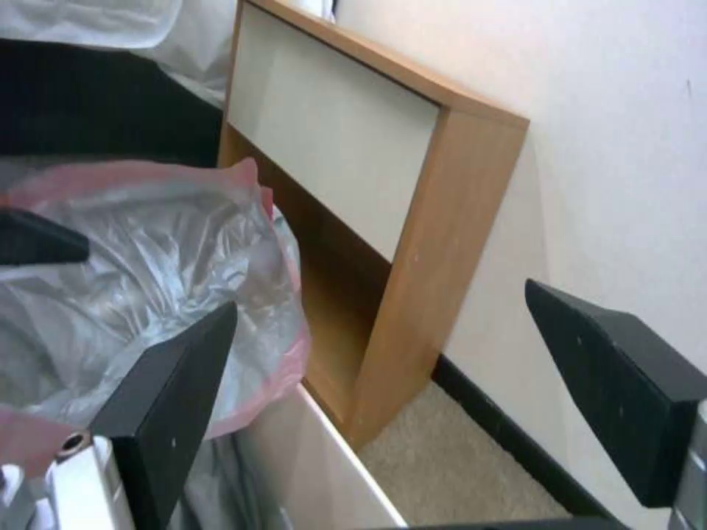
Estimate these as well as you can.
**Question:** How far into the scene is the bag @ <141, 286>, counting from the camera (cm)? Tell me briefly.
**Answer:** 25.8 cm from the camera.

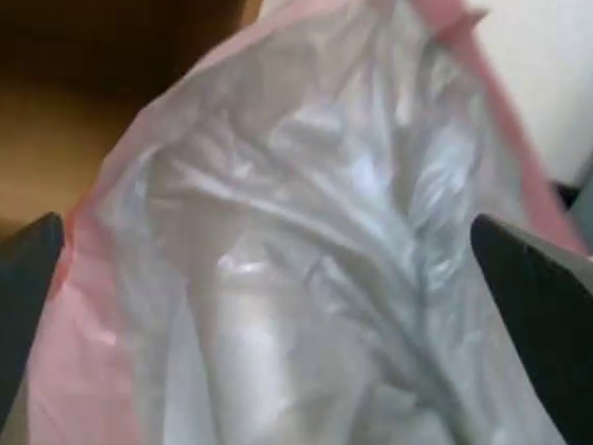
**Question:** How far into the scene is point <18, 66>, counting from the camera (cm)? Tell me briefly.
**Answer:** 55.0 cm from the camera.

